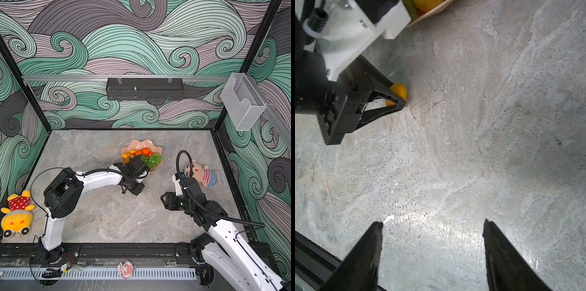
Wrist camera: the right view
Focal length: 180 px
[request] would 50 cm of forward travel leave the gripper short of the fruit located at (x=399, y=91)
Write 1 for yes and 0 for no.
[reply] 0
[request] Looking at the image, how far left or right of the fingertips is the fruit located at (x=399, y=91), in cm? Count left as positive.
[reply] 4.4
